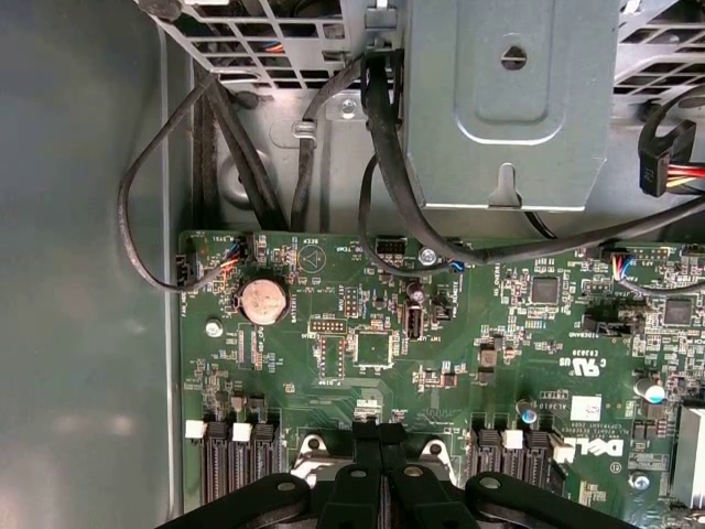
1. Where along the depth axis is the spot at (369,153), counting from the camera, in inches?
It's about 8.0 in away.
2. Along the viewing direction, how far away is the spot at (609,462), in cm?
Estimated at 19.7 cm.
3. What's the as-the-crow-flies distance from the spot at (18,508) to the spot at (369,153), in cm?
Straight line: 17.5 cm.
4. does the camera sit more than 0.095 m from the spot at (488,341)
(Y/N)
Y.
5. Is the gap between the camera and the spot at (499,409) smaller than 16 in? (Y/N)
Y.
